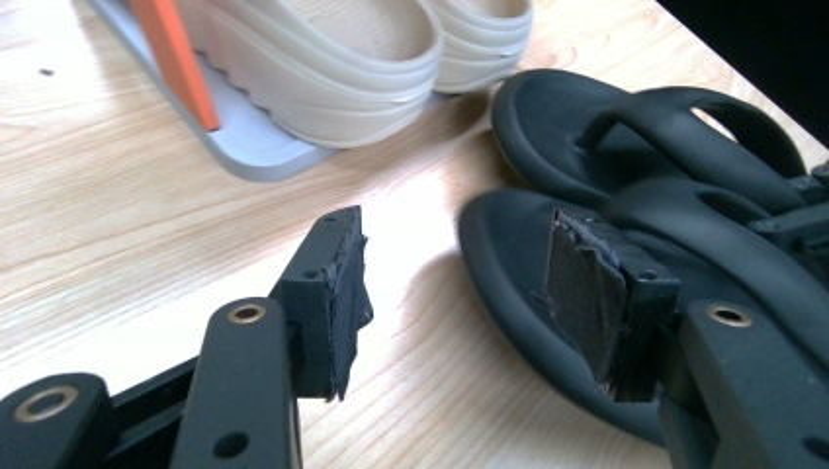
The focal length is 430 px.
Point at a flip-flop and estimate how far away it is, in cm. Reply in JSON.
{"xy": [589, 137], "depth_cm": 24.4}
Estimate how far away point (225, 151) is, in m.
0.194
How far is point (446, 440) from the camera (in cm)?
17.2
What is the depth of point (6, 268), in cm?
15.3
